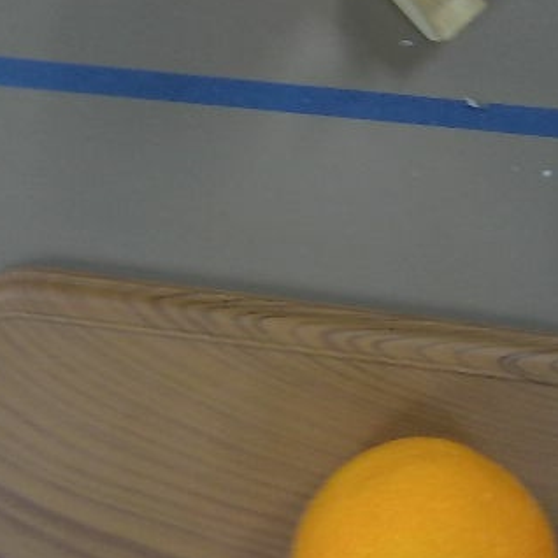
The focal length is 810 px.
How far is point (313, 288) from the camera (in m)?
0.280
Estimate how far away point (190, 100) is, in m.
0.281
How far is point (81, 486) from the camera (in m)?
0.260
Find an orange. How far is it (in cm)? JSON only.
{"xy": [422, 516], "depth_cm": 21.8}
